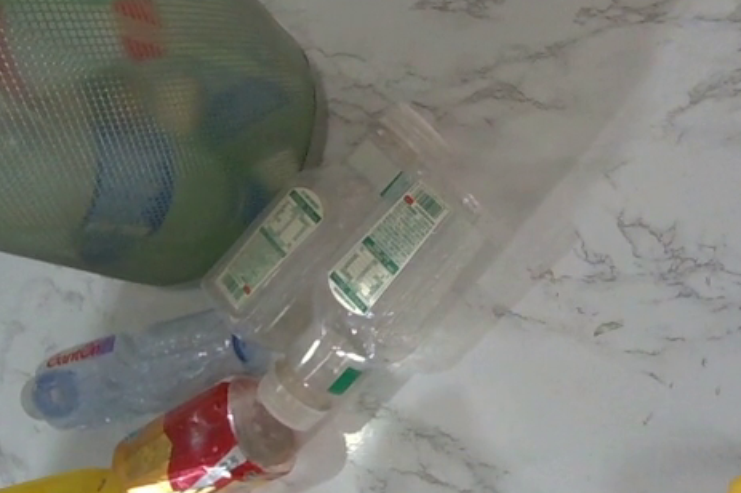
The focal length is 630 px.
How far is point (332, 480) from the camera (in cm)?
36.5
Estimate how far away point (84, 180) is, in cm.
30.1
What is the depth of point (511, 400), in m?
0.337
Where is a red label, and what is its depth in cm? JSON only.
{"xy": [207, 458], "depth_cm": 33.3}
